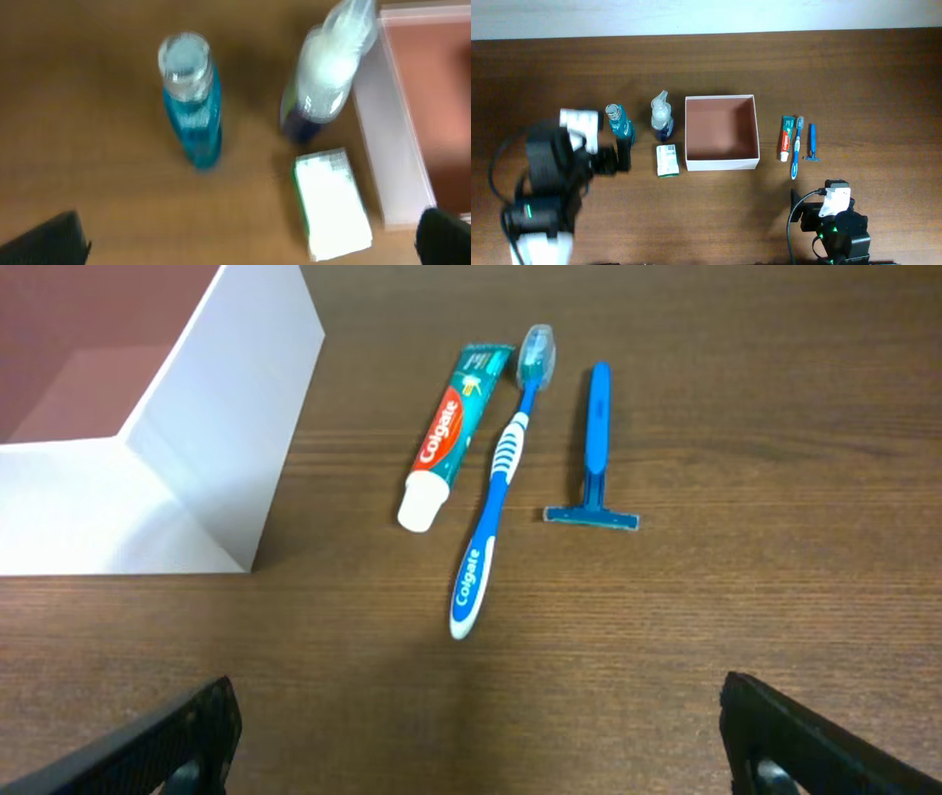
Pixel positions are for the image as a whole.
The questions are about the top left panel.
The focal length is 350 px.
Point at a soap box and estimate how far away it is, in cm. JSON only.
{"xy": [333, 203], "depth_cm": 32.6}
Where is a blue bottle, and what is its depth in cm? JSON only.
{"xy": [192, 104], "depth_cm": 22.9}
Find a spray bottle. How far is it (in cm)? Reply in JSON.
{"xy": [324, 72], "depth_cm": 25.9}
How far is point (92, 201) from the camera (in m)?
0.339
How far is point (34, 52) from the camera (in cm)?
39.6
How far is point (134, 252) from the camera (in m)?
0.325
